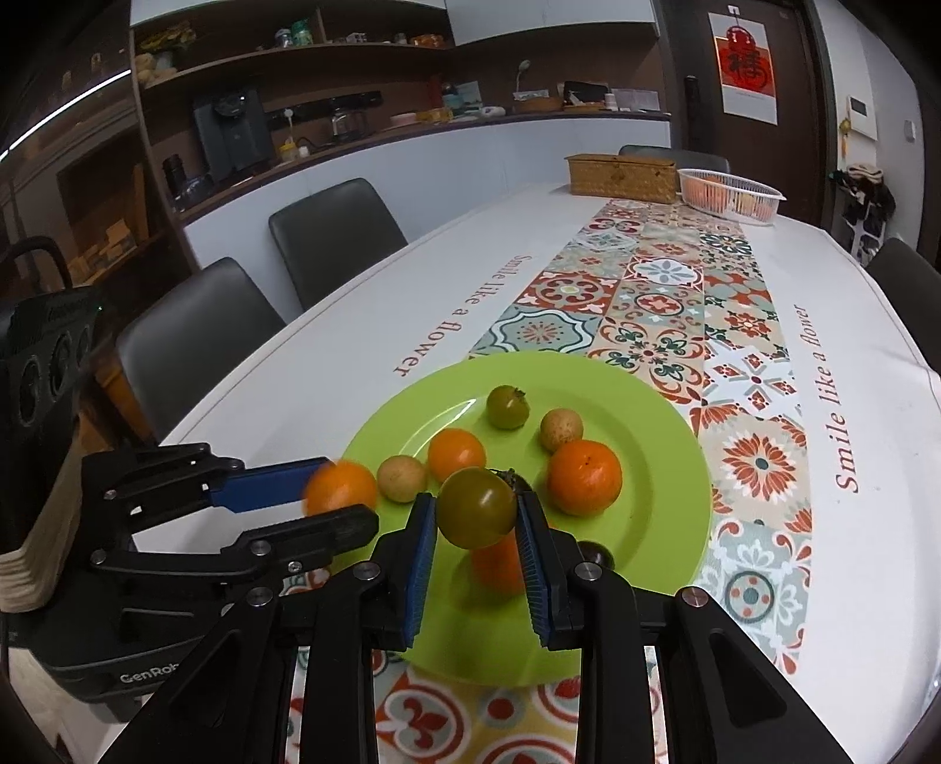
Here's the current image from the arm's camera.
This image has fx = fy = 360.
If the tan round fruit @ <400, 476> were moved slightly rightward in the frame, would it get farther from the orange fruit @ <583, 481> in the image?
no
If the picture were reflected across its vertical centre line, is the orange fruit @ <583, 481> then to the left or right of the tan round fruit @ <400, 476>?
left
